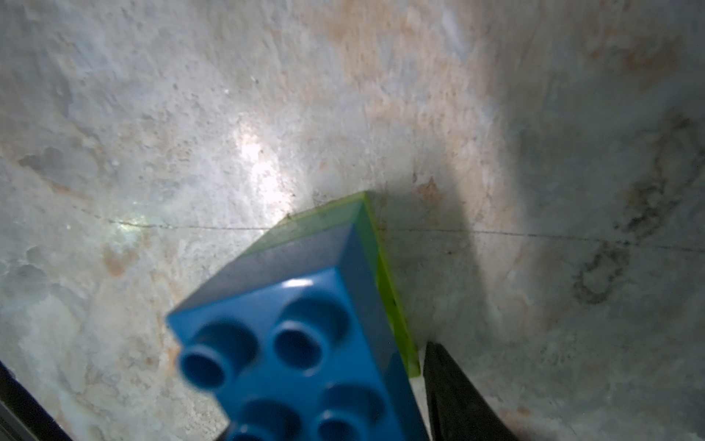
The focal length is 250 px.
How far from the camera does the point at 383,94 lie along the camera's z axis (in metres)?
0.07

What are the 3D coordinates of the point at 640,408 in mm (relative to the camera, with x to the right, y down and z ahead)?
(106, 67, 93)

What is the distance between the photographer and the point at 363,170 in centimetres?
7.5

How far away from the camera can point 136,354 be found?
0.353 ft

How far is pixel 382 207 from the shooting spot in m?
0.08

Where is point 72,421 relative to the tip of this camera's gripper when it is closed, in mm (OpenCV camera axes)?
(-145, 45, 30)

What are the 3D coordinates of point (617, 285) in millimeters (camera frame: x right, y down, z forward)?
(82, 20, 79)

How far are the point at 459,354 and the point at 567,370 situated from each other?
39 millimetres

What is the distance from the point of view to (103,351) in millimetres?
108

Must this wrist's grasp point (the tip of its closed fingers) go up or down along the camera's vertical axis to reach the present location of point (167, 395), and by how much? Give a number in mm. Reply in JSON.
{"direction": "down", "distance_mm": 25}

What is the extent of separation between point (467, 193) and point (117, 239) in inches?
4.82

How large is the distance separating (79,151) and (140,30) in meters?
0.04

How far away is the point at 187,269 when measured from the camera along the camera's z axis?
9.2 centimetres

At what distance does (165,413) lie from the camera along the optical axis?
4.64 inches

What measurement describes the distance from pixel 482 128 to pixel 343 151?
39mm

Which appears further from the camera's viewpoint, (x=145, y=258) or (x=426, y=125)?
(x=145, y=258)

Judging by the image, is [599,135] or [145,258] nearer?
[599,135]

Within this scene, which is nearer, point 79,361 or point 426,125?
point 426,125

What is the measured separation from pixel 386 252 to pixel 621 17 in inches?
3.12

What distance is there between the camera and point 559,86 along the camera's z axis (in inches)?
2.50

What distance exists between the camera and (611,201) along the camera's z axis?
0.233 feet

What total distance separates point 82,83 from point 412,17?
97mm

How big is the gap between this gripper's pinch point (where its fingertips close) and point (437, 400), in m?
0.03

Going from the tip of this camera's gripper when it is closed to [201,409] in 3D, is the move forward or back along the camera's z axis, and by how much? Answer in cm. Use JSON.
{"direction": "forward", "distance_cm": 1.9}

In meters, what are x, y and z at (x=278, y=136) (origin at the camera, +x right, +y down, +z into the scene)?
(-0.024, -0.023, 0.074)
